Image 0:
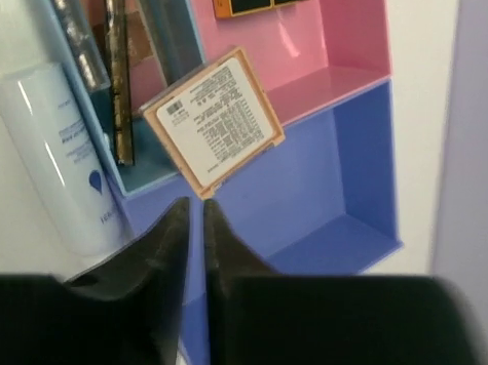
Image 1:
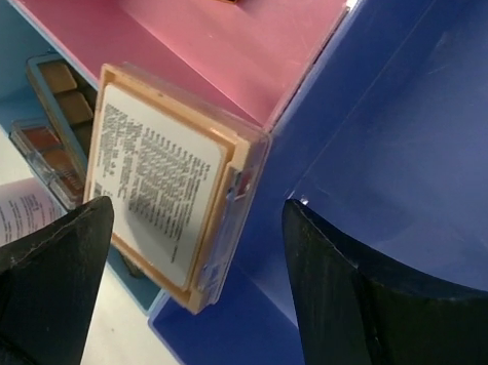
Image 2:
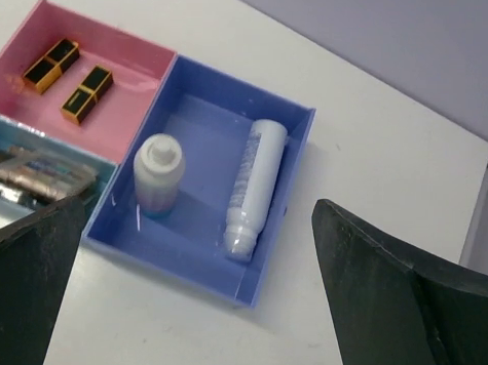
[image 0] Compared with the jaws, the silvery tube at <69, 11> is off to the left.
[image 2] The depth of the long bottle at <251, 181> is 43.3 centimetres.
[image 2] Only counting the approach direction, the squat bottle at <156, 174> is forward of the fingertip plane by 11.7 centimetres.
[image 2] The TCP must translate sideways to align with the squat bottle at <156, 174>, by 3.9 centimetres left.
